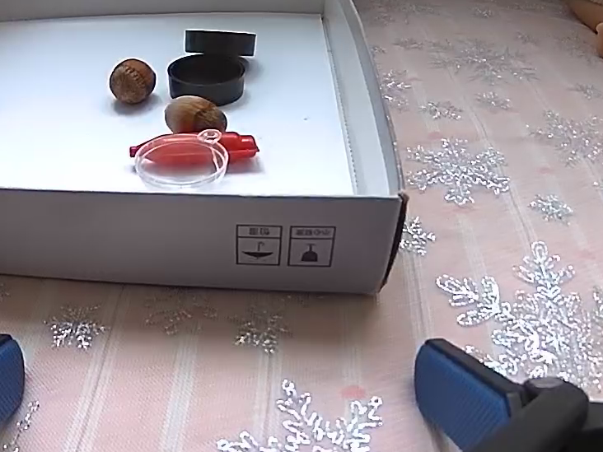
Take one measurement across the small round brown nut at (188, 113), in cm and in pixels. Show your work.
Real span ≈ 2.3 cm
Endpoints: (164, 115), (222, 112)
Span in pixels = √((222 − 164)² + (115 − 112)²) = 58 px
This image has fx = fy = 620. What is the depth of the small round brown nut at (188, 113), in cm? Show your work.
Distance from the camera = focal length × real span / span in pixels = 620 × 2.3 / 58 = 24.6 cm
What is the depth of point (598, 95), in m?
0.278
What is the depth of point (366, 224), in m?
0.157
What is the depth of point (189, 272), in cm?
17.1
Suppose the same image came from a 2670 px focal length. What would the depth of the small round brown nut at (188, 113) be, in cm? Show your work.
Distance from the camera = focal length × real span / span in pixels = 2670 × 2.3 / 58 = 105.9 cm
